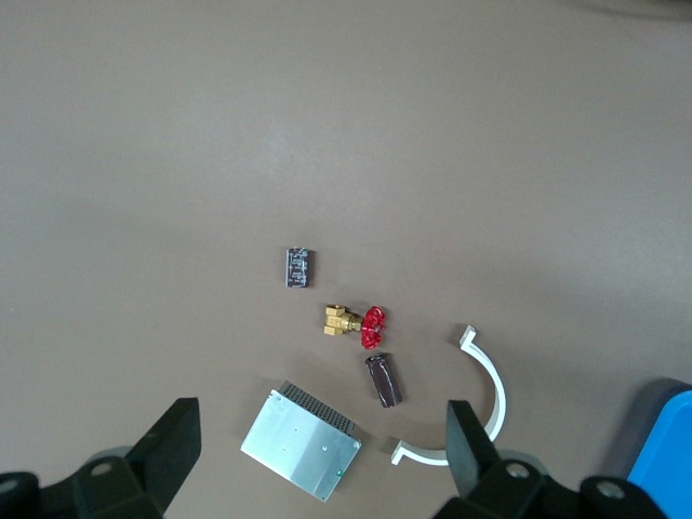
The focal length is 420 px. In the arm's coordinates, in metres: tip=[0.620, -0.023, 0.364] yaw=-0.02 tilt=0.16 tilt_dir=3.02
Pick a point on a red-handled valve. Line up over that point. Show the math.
Red-handled valve: at (373, 321)
Spot straight below the gripper: (387, 291)
Error right in the picture ~ -0.014 m
Error up in the picture ~ -0.030 m
Picture right, in the arm's axes = (cos(yaw), sin(yaw)) = (cos(-0.02), sin(-0.02)) = (1.000, -0.020)
Picture up, in the arm's axes = (-sin(yaw), cos(yaw)) = (0.020, 1.000)
Move = error right * picture right + error up * picture up = -0.014 * (1.000, -0.020) + (-0.030) * (0.020, 1.000) = (-0.015, -0.030) m
Target = tip + move = (0.620, -0.023) + (-0.015, -0.030) = (0.605, -0.053) m
Length of the move = sqrt((-0.015)**2 + (-0.030)**2) = 0.034 m
Already lined up (within 0.02 m)? 0.034 >= 0.02, so no
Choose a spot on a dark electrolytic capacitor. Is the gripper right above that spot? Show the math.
Dark electrolytic capacitor: at (378, 362)
Spot straight below the gripper: (387, 291)
Error right in the picture ~ -0.010 m
Error up in the picture ~ -0.086 m
Picture right, in the arm's axes = (cos(yaw), sin(yaw)) = (cos(-0.02), sin(-0.02)) = (1.000, -0.020)
Picture up, in the arm's axes = (-sin(yaw), cos(yaw)) = (0.020, 1.000)
Move = error right * picture right + error up * picture up = -0.010 * (1.000, -0.020) + (-0.086) * (0.020, 1.000) = (-0.012, -0.086) m
Target = tip + move = (0.620, -0.023) + (-0.012, -0.086) = (0.608, -0.109) m
Length of the move = sqrt((-0.012)**2 + (-0.086)**2) = 0.087 m
Lined up (within 0.02 m)? 0.087 >= 0.02, so no
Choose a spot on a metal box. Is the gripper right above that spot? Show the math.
Metal box: at (298, 437)
Spot straight below the gripper: (387, 291)
Error right in the picture ~ -0.111 m
Error up in the picture ~ -0.181 m
Picture right, in the arm's axes = (cos(yaw), sin(yaw)) = (cos(-0.02), sin(-0.02)) = (1.000, -0.020)
Picture up, in the arm's axes = (-sin(yaw), cos(yaw)) = (0.020, 1.000)
Move = error right * picture right + error up * picture up = -0.111 * (1.000, -0.020) + (-0.181) * (0.020, 1.000) = (-0.115, -0.179) m
Target = tip + move = (0.620, -0.023) + (-0.115, -0.179) = (0.505, -0.202) m
Length of the move = sqrt((-0.115)**2 + (-0.179)**2) = 0.213 m
Lined up (within 0.02 m)? 0.213 >= 0.02, so no
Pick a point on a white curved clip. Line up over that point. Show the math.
White curved clip: at (430, 456)
Spot straight below the gripper: (387, 291)
Error right in the picture ~ 0.052 m
Error up in the picture ~ -0.207 m
Picture right, in the arm's axes = (cos(yaw), sin(yaw)) = (cos(-0.02), sin(-0.02)) = (1.000, -0.020)
Picture up, in the arm's axes = (-sin(yaw), cos(yaw)) = (0.020, 1.000)
Move = error right * picture right + error up * picture up = 0.052 * (1.000, -0.020) + (-0.207) * (0.020, 1.000) = (0.048, -0.208) m
Target = tip + move = (0.620, -0.023) + (0.048, -0.208) = (0.668, -0.231) m
Length of the move = sqrt(0.048**2 + (-0.208)**2) = 0.213 m
Already lined up (within 0.02 m)? 0.213 >= 0.02, so no
